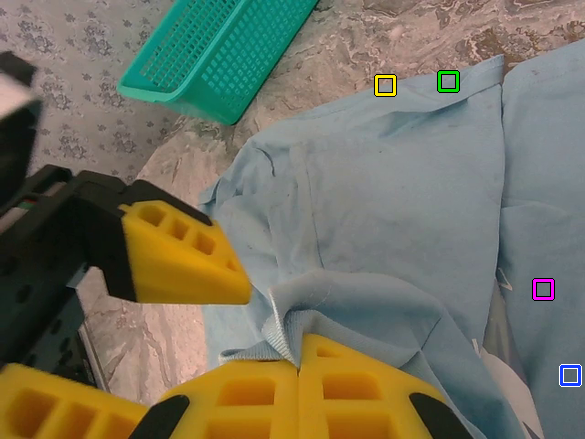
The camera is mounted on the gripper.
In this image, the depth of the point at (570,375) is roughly 18.9 centimeters.
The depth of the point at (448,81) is 31.9 centimeters.
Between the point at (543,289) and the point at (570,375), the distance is 4.7 centimeters.
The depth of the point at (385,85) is 38.0 centimeters.
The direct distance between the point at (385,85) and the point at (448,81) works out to 7.6 centimeters.
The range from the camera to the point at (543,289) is 21.2 centimeters.
